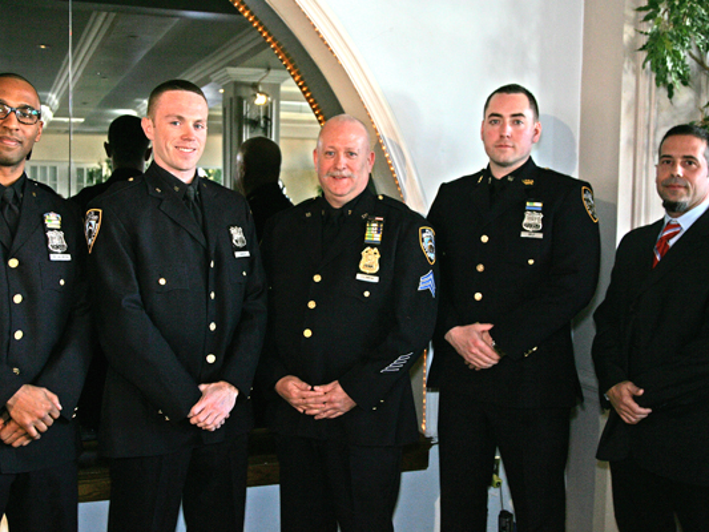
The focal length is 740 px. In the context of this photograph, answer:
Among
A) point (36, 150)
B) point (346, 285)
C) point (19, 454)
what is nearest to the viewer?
point (19, 454)

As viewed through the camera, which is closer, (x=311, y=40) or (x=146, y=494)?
(x=146, y=494)

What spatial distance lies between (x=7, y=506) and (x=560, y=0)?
108 inches

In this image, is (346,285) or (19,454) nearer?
(19,454)

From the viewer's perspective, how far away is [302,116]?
3.10 m

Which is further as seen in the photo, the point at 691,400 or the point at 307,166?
the point at 307,166

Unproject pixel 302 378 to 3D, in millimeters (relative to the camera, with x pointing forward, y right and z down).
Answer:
(2282, -161, 349)

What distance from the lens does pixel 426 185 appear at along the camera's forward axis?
2.97 metres

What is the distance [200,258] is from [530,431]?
1189 mm

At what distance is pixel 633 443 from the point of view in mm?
2245

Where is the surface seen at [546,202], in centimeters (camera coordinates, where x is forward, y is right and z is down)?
(244, 63, -21)

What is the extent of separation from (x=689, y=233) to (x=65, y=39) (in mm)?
2385

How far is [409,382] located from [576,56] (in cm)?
163

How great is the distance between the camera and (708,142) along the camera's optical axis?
226 centimetres

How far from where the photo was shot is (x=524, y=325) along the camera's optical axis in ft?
7.59

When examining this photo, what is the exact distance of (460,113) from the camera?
2.99 m

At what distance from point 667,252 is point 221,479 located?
1497 millimetres

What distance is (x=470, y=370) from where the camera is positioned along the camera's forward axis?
8.02 ft

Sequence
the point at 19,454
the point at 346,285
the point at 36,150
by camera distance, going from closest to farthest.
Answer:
1. the point at 19,454
2. the point at 346,285
3. the point at 36,150

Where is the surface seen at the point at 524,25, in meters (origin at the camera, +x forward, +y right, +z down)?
(3.04, 0.70, -0.99)

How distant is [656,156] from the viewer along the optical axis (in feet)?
9.29

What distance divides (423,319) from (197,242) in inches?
28.3

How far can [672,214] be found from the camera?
2288 mm
